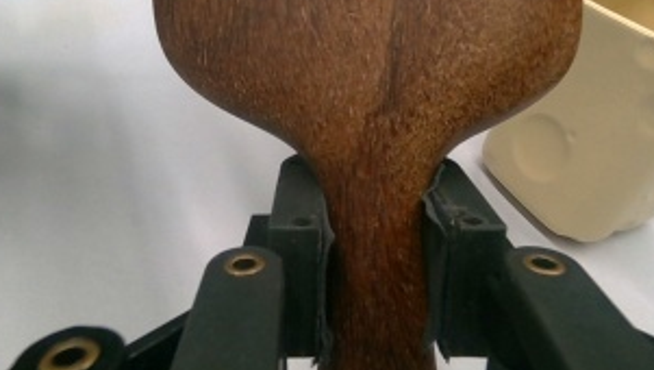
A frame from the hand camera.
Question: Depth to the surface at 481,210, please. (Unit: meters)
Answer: 0.078 meters

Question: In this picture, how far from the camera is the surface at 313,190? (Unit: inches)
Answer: 3.4 inches

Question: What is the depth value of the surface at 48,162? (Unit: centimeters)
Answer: 23.2 centimeters

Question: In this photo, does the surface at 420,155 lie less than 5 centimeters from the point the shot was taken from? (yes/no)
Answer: no

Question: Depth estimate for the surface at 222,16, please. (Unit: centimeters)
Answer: 8.4 centimeters

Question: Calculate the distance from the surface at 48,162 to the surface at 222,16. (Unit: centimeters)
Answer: 19.0 centimeters

